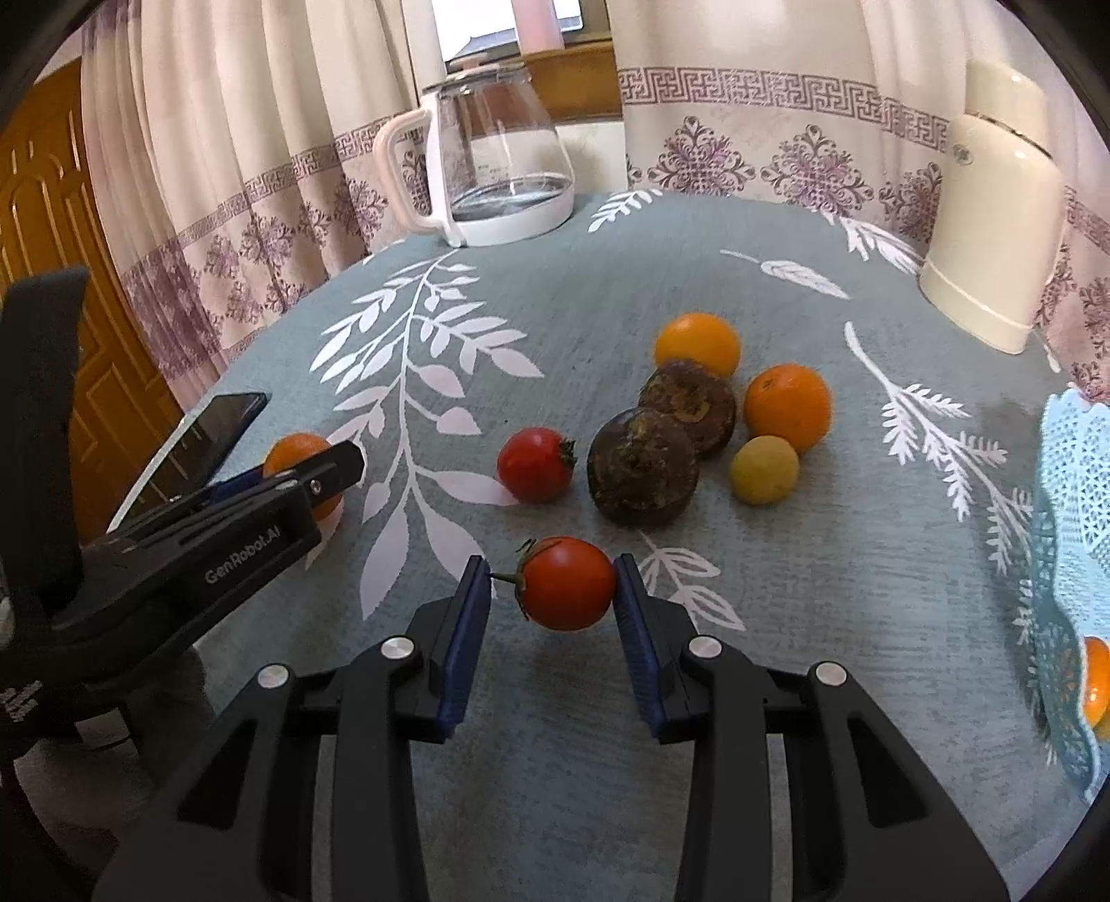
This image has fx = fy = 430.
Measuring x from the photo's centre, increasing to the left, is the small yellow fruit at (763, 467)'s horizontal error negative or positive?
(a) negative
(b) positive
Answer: (a) negative
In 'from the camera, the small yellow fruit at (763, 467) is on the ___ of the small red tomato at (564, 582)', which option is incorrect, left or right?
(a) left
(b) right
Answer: (a) left
